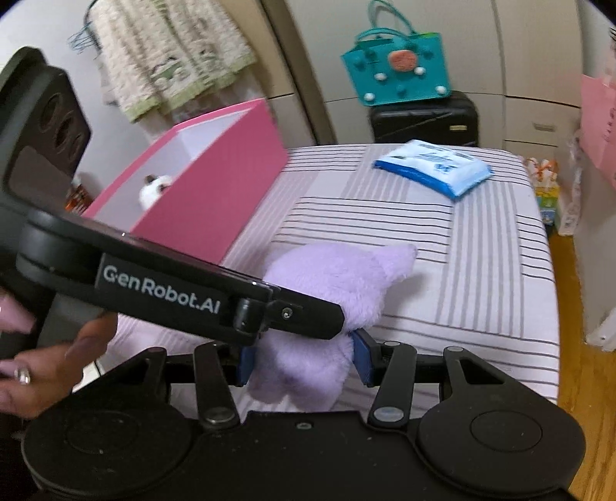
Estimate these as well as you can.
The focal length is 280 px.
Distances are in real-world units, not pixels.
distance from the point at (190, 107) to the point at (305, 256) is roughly 130.5cm
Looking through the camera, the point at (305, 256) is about 16.5cm away.
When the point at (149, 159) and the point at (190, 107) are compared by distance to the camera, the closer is the point at (149, 159).
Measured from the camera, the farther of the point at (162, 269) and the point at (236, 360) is the point at (236, 360).
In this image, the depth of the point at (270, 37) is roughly 90.3cm.
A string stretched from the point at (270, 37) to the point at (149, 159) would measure 92.6cm.
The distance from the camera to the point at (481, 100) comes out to 74.5cm.
